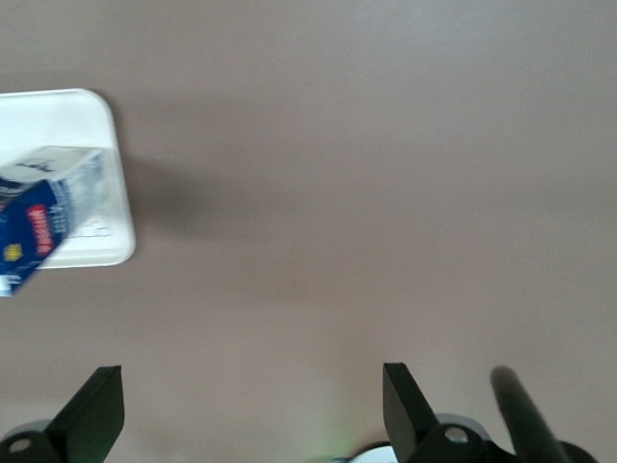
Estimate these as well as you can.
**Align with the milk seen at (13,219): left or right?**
left

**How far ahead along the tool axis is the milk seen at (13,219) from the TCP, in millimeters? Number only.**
203

